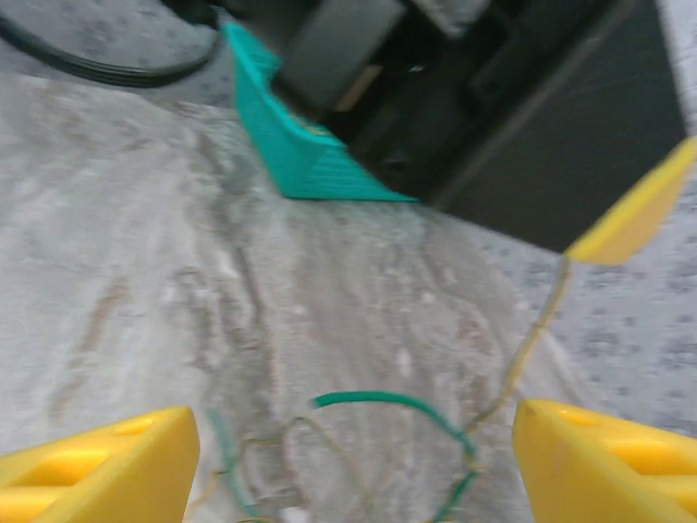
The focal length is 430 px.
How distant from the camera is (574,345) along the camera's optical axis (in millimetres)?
555

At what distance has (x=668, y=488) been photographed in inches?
2.26

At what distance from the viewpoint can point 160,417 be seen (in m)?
0.08

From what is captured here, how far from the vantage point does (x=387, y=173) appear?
9.5cm

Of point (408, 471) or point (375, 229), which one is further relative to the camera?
point (375, 229)

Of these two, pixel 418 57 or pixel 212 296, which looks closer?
pixel 418 57

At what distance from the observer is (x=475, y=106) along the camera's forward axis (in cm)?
9.1

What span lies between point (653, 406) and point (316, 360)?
40.6 centimetres

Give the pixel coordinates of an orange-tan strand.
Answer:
[534, 338]

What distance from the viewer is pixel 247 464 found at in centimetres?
28.8

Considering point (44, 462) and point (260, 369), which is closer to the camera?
point (44, 462)

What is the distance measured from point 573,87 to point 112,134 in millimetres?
497

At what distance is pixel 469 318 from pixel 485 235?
19.3cm

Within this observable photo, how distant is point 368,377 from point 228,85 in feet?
1.66

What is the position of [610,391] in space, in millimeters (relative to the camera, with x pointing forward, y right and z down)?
(522, 323, 161)

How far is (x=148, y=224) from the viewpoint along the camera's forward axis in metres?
0.40

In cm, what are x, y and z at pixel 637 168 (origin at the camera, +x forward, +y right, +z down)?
(9.0, 6.2, -2.0)

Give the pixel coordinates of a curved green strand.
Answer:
[380, 400]

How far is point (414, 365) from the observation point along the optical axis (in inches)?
16.41
